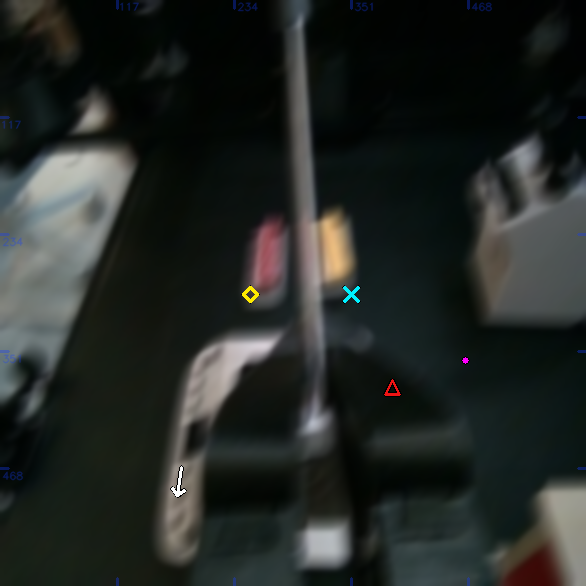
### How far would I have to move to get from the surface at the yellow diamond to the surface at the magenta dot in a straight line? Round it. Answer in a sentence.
It's about 9 inches.

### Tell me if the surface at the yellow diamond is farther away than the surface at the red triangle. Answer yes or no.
yes

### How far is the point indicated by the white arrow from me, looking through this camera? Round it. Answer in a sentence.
The camera is 11 inches from the point indicated by the white arrow.

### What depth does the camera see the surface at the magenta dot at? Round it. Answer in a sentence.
It's 14 inches away.

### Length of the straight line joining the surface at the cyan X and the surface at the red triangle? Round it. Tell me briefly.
About 12 inches apart.

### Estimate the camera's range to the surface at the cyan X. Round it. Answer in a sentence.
It's about 16 inches away.

